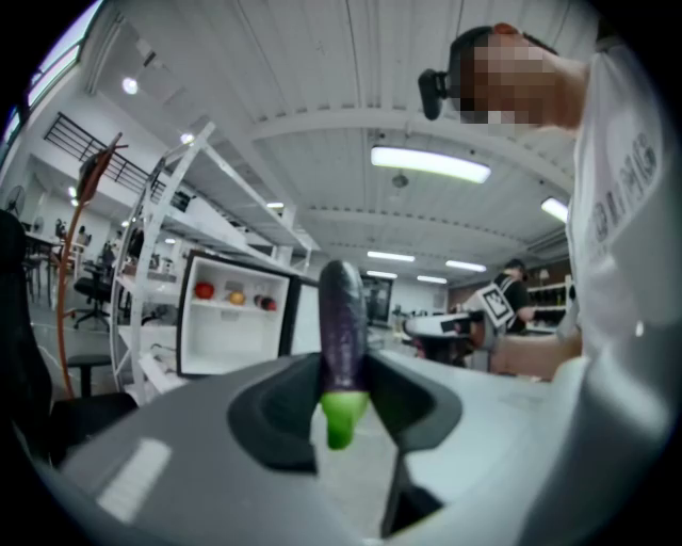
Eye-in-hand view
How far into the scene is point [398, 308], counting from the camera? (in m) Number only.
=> 6.23
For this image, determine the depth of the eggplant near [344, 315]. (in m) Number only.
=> 0.10
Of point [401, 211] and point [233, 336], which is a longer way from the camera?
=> point [401, 211]
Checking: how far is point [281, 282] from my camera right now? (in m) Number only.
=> 0.69
